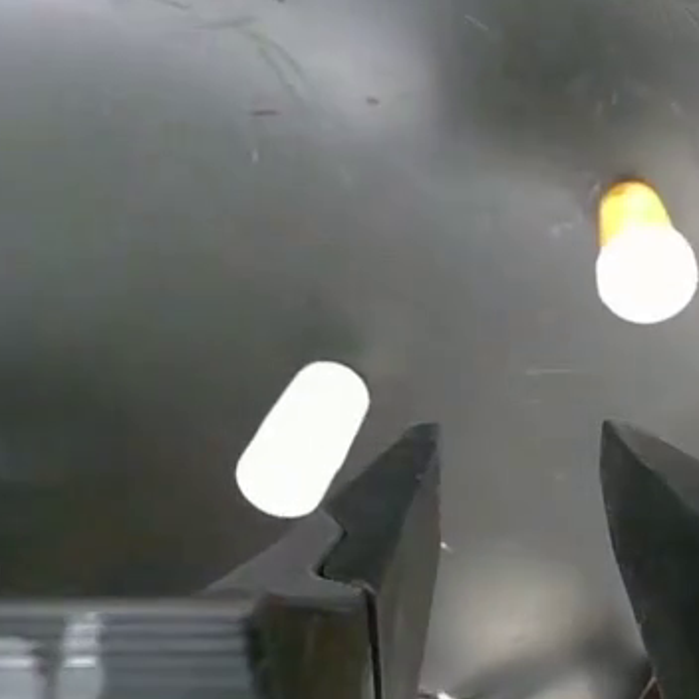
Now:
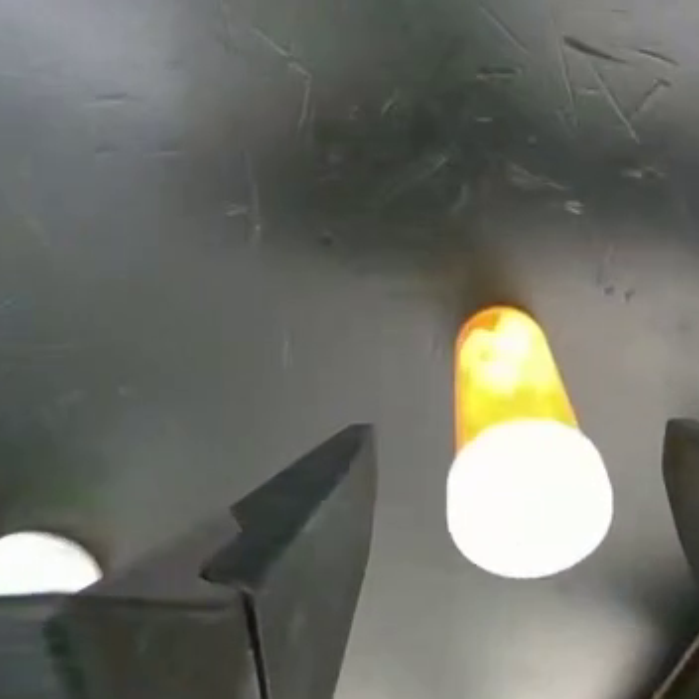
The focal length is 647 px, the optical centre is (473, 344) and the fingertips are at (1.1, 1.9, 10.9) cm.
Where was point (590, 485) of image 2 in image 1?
[680, 263]
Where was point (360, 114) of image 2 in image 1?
[531, 59]
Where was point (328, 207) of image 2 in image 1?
[513, 127]
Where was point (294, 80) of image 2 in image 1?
[492, 44]
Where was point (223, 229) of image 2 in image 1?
[449, 154]
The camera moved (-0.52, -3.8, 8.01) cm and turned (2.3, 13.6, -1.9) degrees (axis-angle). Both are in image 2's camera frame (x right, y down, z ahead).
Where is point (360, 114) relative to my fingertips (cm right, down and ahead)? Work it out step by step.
In image 1: (531, 59)
Lens distortion: small, but the parallax is too slight for a reliable depth
Estimated depth ≈ 14.2 cm
Right of the camera = (x - centre x) × depth / focal length = (360 - 473) × 14.2 / 647 = -2.5 cm
Down from the camera = (y - centre y) × depth / focal length = (114 - 344) × 14.2 / 647 = -5.0 cm
From the fingertips = (right, down, depth) - fingertips = (-2.5, -5.0, 14.2) - (1.1, 1.9, 10.9) = (-3.6, -6.9, 3.3) cm
Between the fingers? no
